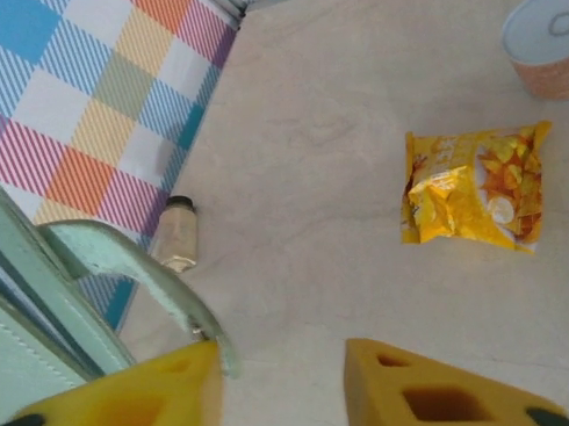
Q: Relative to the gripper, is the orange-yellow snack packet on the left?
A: no
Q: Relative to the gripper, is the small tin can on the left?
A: no
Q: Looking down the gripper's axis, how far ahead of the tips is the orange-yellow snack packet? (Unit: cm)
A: 24.8
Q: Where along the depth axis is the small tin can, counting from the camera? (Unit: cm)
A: 35.9
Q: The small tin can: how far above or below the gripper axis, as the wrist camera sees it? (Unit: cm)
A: 2.2 up
